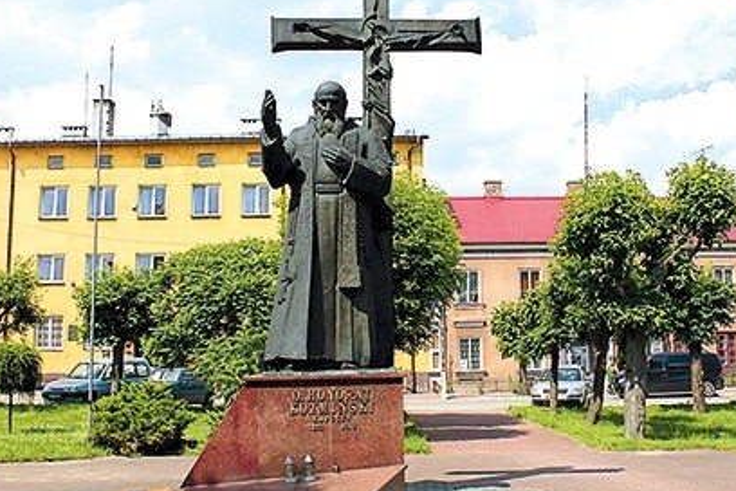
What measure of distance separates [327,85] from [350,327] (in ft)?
7.67

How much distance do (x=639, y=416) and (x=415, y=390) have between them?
84.6 ft

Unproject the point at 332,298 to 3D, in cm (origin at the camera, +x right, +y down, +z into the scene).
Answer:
(-33, 49, 899)

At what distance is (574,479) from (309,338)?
18.0 feet

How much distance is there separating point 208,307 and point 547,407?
13.1 m

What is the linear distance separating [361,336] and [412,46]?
10.2ft

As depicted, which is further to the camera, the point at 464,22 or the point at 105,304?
the point at 105,304

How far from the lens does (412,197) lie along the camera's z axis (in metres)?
23.3

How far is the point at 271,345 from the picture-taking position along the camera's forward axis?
886 cm

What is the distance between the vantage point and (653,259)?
19995mm

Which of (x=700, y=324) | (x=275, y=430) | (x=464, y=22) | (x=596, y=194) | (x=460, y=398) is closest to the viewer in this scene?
(x=275, y=430)

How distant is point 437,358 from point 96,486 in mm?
35887

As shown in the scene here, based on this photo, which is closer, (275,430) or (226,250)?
(275,430)

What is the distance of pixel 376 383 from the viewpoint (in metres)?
8.64

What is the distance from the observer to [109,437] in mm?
16784

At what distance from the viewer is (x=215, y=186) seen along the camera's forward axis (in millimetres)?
45237

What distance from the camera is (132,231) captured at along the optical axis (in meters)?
45.2

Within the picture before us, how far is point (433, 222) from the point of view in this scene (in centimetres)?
2291

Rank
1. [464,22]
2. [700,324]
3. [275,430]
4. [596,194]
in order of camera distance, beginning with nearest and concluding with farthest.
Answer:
[275,430]
[464,22]
[596,194]
[700,324]

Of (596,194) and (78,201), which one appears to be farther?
(78,201)

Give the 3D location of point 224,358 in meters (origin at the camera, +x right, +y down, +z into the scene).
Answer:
(-2.84, 2.23, 19.14)

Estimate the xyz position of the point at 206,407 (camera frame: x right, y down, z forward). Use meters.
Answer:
(-4.73, 4.72, 28.35)

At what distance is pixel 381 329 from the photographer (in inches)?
362
